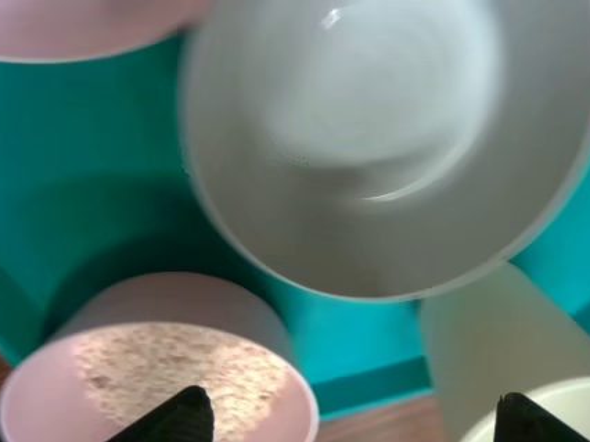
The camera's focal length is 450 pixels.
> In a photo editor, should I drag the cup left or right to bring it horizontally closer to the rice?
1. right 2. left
2
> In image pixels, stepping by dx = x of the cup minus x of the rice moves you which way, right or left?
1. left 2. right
2
